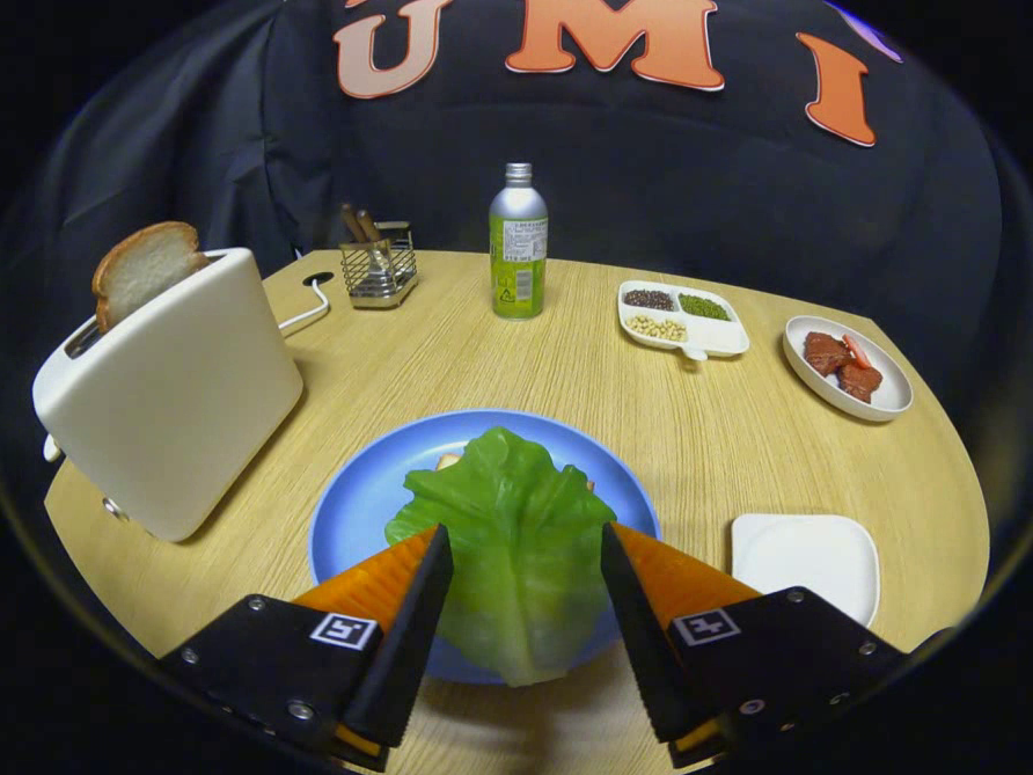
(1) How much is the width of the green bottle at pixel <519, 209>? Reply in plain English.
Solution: The true width of the green bottle at pixel <519, 209> is 6.2 cm.
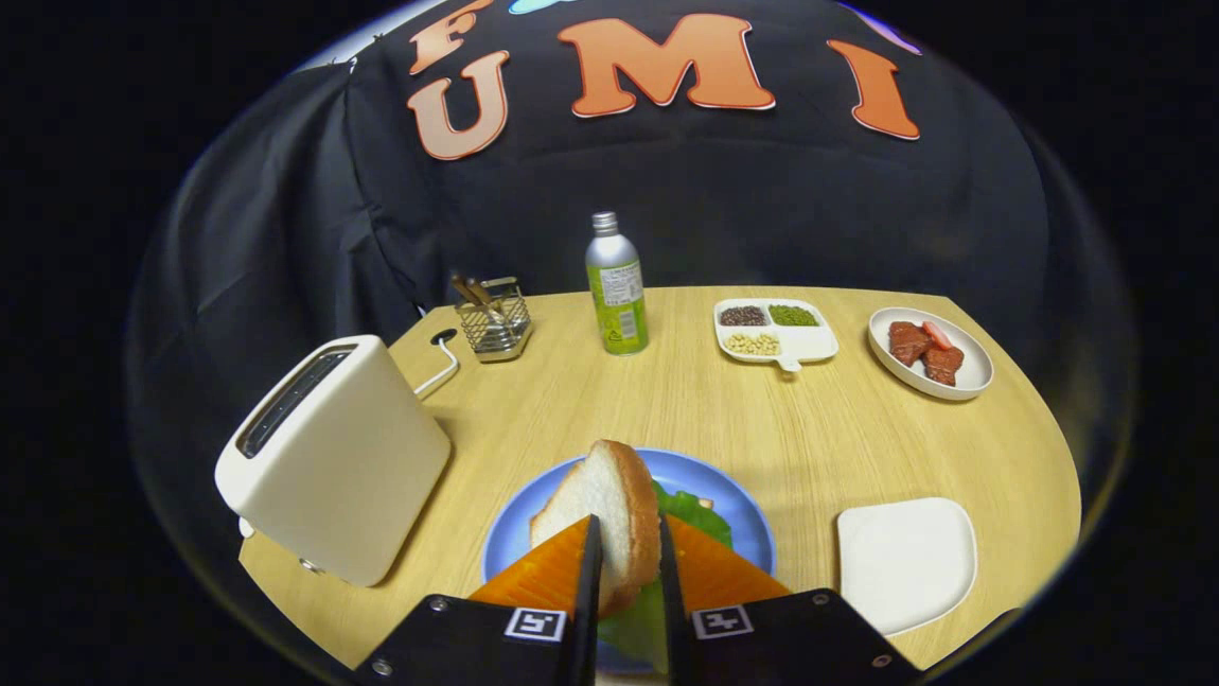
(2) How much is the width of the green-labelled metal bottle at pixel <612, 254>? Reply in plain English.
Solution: The true width of the green-labelled metal bottle at pixel <612, 254> is 6.4 cm.
